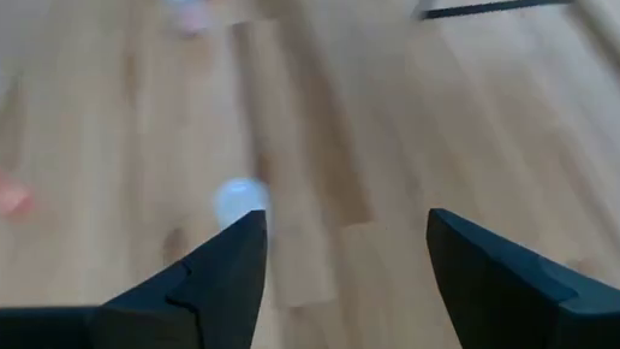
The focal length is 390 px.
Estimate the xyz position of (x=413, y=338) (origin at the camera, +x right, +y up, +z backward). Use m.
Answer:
(0.072, -0.113, -0.270)

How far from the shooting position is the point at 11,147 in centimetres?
32.0

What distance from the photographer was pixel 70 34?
377 mm

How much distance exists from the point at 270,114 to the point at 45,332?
0.317m

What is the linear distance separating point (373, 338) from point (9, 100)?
361mm

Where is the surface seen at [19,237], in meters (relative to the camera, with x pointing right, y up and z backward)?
(-0.212, -0.046, -0.288)

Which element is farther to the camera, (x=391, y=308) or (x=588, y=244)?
(x=588, y=244)

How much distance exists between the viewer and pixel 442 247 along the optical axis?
3.78 inches

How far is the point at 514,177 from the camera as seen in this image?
32.8 cm

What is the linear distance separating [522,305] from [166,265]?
0.860 ft

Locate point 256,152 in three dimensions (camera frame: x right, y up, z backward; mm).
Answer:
(-45, 19, -328)

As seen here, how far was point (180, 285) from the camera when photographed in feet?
0.216

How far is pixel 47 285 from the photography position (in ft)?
0.901

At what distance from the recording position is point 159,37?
1.246ft

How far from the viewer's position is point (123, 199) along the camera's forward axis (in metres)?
0.305

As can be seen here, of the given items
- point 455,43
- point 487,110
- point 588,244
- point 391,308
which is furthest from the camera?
point 455,43

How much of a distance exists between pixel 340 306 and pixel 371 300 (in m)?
0.023

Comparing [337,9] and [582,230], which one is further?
[337,9]

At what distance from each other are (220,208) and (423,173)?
0.168m

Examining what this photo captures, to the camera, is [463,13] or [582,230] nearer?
[582,230]

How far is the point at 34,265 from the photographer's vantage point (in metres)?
0.280

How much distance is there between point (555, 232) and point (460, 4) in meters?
0.262

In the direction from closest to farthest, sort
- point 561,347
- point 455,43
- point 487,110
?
point 561,347, point 487,110, point 455,43
